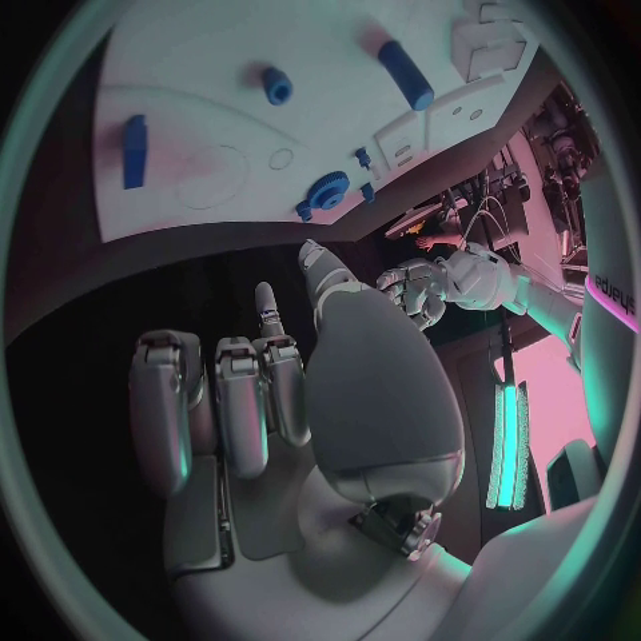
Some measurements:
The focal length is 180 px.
Q: Camera distance of the surface at column 225, row 192?
[a] 69 mm [b] 143 mm [c] 298 mm [d] 33 mm
A: b
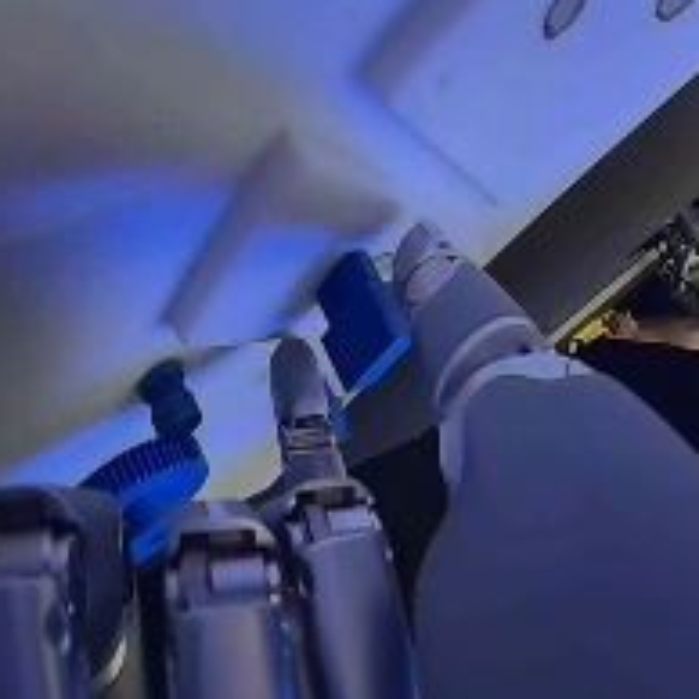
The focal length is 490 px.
Q: Camera distance of the surface at column 66, row 279?
[a] 187 mm [b] 88 mm [c] 129 mm
A: b
